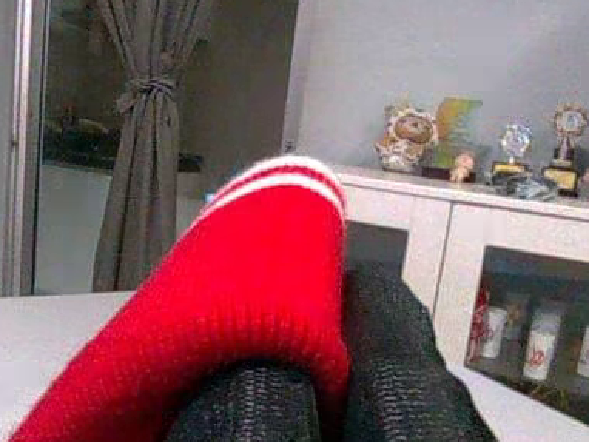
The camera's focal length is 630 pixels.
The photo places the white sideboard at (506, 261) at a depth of 1.029 m.
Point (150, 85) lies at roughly 1.514 m from the camera.
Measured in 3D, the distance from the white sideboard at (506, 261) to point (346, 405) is 1.018 m.
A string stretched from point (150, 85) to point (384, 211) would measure 0.738 m.
